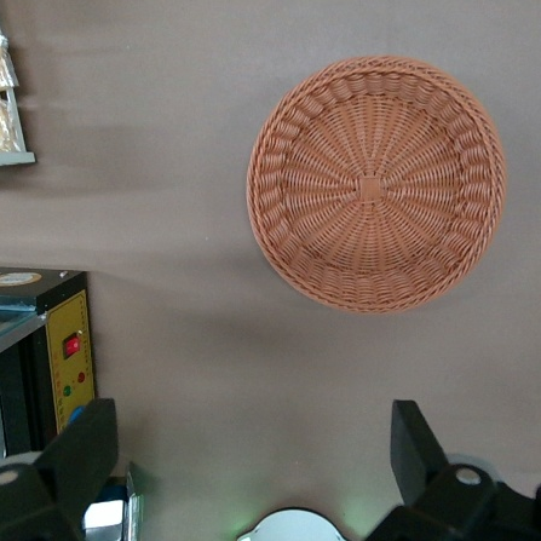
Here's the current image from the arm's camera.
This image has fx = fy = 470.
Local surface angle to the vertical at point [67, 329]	2°
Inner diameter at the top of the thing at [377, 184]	10.8 in
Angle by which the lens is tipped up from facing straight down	17°
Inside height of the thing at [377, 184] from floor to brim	1.8 in
